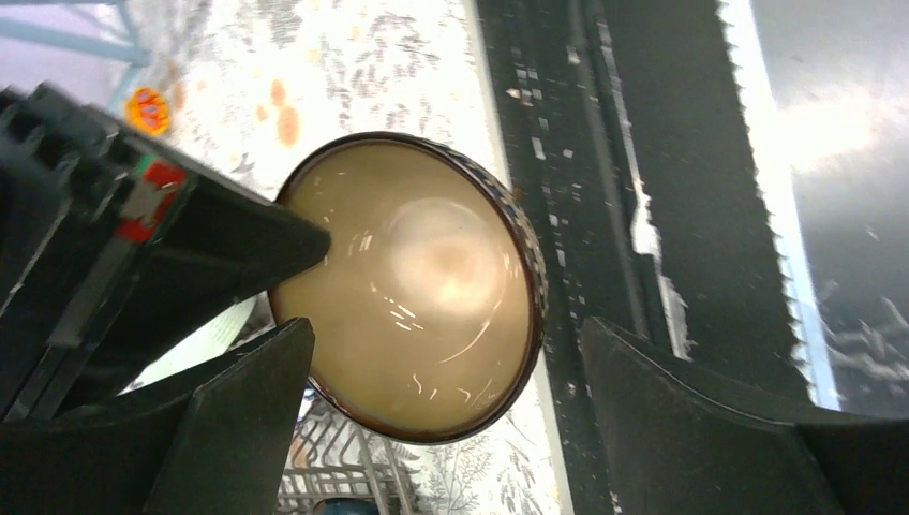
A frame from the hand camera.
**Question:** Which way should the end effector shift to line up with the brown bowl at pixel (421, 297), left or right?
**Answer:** left

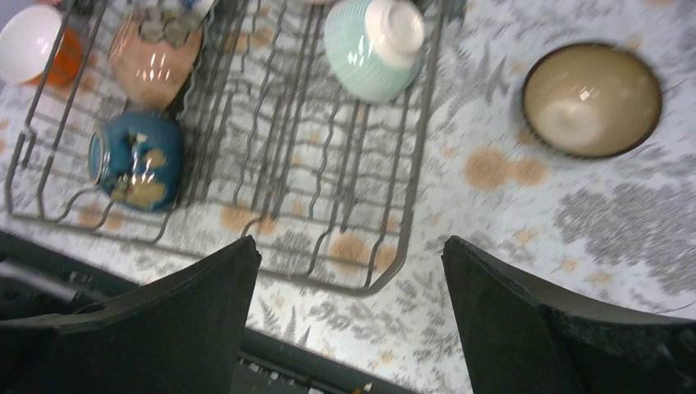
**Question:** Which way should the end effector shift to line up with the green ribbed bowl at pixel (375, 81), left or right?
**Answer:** right

